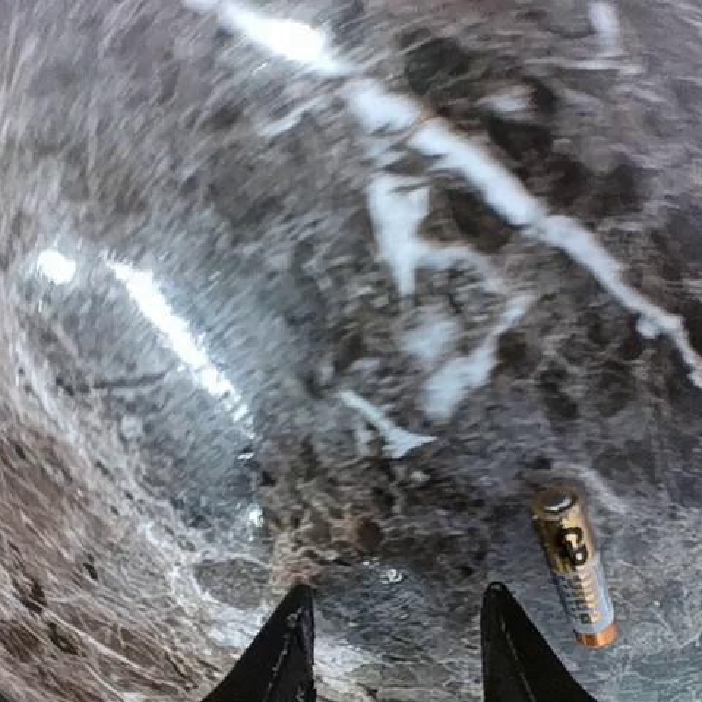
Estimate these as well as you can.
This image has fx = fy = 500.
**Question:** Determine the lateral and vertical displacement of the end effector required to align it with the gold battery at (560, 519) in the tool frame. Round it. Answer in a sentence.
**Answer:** 3 cm to the right and 2 cm up should do it.

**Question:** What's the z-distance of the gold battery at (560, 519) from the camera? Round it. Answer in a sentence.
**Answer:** I'd estimate 9 cm.

